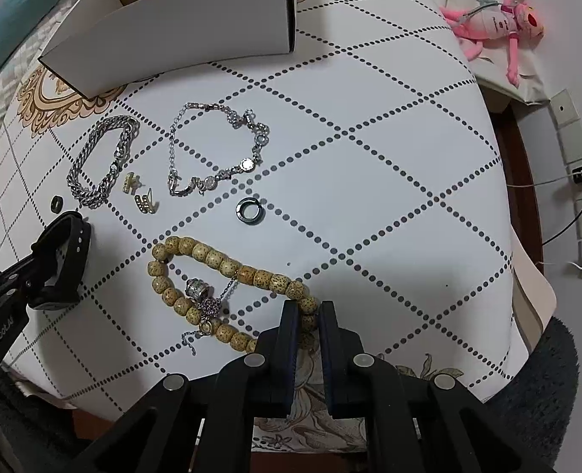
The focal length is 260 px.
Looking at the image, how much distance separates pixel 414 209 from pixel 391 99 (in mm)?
70

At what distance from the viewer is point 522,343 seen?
0.405 feet

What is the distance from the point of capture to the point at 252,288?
0.130 m

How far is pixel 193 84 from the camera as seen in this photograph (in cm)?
14.5

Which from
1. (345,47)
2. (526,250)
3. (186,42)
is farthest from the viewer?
(526,250)

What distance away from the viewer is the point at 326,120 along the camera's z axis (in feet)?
0.450

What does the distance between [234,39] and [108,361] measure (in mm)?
221

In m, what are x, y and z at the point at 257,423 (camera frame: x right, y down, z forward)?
(-0.021, 0.105, 0.120)

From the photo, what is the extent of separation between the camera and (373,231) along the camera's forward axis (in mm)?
130

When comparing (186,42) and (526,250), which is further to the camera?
(526,250)

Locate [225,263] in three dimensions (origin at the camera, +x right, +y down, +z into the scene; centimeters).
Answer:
(-3.3, 1.3, 13.0)

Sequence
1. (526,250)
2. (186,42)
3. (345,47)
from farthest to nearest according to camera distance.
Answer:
(526,250) → (345,47) → (186,42)

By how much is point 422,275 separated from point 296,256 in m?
0.067

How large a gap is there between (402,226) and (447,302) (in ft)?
0.164

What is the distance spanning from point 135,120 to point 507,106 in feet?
2.859

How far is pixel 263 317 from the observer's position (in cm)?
12.9

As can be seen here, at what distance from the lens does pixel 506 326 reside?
0.117m

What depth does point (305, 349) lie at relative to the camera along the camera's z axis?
0.413ft

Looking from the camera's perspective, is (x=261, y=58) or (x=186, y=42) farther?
(x=261, y=58)

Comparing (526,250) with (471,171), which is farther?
(526,250)

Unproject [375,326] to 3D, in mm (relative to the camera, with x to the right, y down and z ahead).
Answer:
(43, 46, 125)

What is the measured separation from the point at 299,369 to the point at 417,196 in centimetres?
11.2

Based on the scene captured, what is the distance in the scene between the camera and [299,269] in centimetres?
13.0
